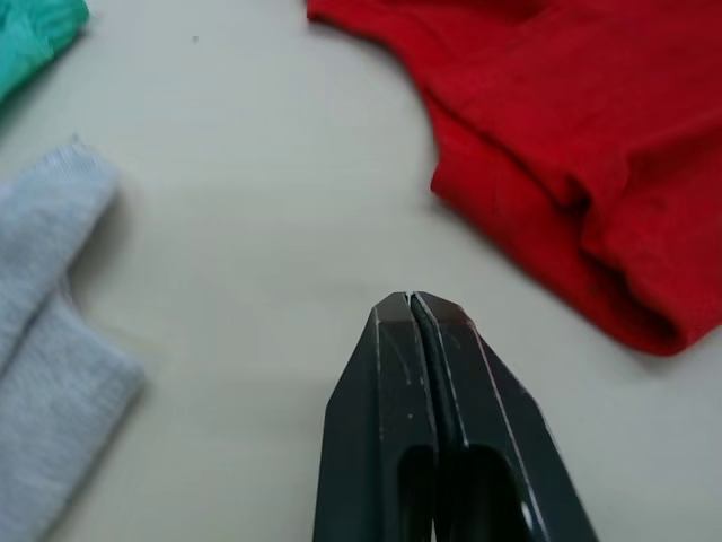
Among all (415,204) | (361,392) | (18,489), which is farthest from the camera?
(415,204)

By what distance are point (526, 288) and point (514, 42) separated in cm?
10.4

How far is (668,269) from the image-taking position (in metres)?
0.111

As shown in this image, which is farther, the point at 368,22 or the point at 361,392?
the point at 368,22

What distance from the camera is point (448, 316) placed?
75 mm

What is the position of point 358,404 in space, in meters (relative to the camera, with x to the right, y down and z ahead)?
(0.000, 0.019, 0.061)

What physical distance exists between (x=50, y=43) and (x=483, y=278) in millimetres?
206

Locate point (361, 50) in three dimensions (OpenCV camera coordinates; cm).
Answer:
(0.0, -9.0, 18.1)

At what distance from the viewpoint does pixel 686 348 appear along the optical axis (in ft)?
0.336

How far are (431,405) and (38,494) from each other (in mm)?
94

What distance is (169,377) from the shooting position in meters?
0.113

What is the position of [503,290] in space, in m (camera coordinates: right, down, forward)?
(0.038, 0.005, 0.118)

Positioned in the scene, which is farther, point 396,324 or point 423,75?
point 423,75

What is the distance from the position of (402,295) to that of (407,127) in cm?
8.4

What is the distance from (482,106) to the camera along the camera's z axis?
0.148 metres

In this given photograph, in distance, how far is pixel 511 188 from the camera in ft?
0.425

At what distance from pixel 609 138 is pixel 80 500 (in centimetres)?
17.0

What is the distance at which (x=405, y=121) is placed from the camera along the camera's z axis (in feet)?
0.512

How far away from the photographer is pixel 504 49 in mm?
165

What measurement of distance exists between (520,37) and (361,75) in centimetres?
6.2

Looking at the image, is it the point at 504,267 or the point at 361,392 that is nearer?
the point at 361,392

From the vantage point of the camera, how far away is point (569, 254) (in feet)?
0.396

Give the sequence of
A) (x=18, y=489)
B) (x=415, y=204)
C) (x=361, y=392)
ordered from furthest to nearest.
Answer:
(x=415, y=204) > (x=18, y=489) > (x=361, y=392)
